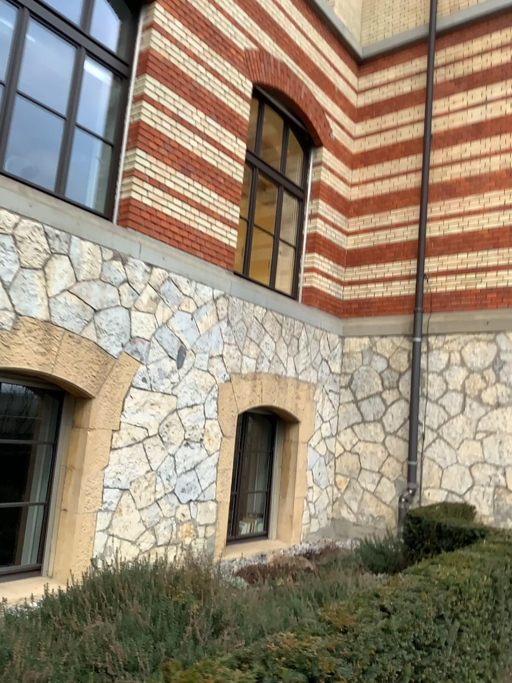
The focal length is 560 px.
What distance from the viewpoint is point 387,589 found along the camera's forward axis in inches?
96.0

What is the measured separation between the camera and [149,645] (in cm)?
266

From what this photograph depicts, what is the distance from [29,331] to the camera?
4316 millimetres

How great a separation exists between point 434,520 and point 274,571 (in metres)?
1.42

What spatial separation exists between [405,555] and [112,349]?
3.07 meters

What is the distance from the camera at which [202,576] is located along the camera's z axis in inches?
136

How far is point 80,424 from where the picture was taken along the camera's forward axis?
4.90 meters

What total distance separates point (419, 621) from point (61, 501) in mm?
3437

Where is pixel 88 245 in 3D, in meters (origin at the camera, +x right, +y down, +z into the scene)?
(-1.42, -0.75, 4.79)

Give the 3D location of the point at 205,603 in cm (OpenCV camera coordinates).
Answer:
(-28, 150, 315)

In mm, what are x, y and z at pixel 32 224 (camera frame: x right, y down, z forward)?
(-1711, -844, 4332)

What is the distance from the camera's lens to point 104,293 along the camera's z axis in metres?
4.92

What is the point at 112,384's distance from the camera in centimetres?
490

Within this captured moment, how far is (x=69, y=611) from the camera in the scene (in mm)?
3055

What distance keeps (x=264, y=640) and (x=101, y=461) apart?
10.8ft

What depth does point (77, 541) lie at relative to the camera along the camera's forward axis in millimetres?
4734
